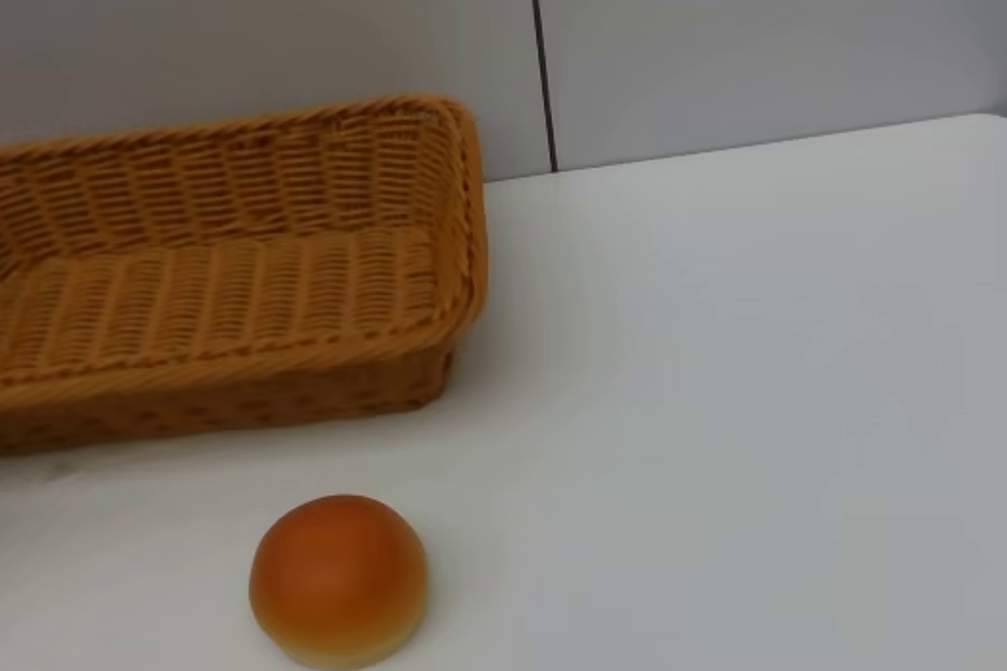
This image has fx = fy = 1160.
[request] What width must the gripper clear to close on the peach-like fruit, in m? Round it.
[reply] ~0.07 m
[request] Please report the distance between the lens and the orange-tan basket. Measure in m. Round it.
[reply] ~0.48 m
